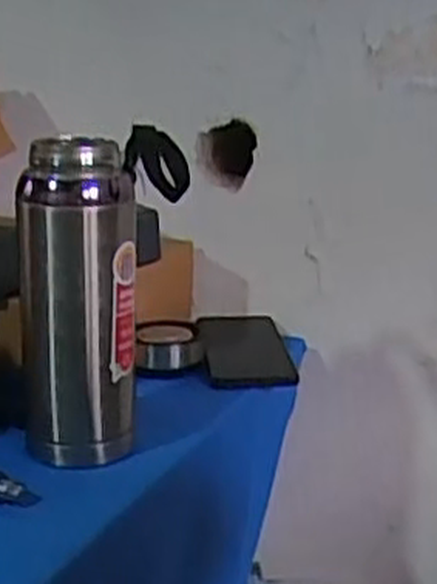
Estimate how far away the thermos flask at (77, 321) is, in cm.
66.1
